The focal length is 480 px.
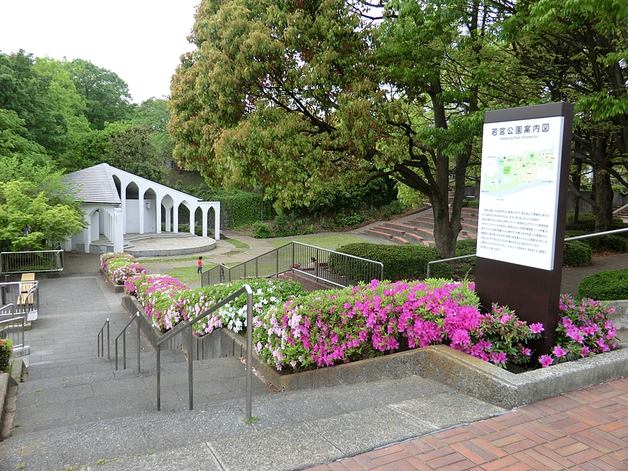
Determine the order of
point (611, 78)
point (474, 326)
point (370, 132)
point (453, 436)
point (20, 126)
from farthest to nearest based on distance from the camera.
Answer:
point (20, 126), point (370, 132), point (611, 78), point (474, 326), point (453, 436)

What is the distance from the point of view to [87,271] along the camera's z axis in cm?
1988

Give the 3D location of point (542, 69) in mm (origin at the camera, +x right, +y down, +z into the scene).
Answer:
(5142, -3734, 10719)

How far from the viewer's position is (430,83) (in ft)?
37.7

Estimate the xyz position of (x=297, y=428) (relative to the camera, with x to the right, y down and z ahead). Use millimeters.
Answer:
(-122, 1402, 3451)

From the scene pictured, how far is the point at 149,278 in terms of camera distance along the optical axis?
14.1m

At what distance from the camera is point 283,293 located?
8312 mm

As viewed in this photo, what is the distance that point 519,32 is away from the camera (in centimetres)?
900

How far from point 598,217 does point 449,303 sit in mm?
17846

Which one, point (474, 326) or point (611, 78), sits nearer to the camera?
point (474, 326)

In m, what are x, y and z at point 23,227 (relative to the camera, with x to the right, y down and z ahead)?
(-11.48, -0.33, 18.83)

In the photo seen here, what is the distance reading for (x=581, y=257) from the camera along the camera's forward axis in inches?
578

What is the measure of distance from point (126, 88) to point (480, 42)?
4845 cm

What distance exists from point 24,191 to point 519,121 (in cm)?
2050

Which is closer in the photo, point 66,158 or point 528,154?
point 528,154

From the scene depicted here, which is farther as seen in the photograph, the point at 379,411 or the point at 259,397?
the point at 259,397

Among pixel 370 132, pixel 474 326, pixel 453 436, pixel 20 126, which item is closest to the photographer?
pixel 453 436

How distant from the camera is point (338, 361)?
573cm

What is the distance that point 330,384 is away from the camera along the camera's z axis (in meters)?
5.53

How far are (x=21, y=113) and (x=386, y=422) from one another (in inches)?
1101

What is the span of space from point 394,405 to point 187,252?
22.7m

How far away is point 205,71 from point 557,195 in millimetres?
8382

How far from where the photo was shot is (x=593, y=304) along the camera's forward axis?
16.6 feet
